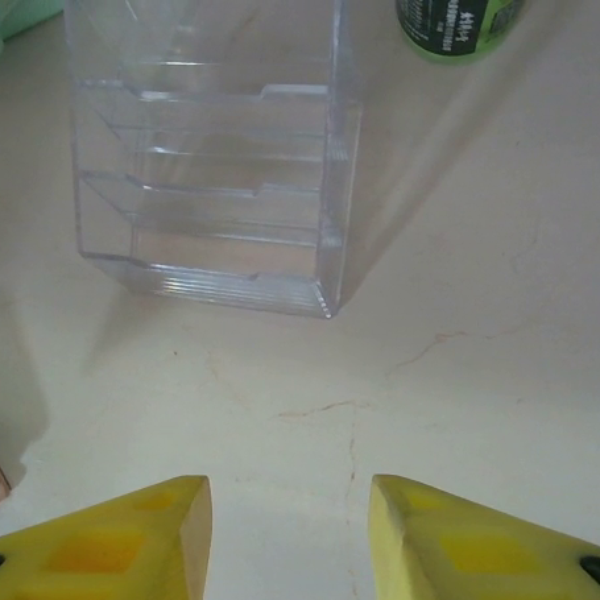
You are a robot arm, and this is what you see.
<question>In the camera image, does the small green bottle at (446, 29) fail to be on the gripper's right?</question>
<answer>No.</answer>
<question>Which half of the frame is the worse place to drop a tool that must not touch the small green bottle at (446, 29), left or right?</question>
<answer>Right.</answer>
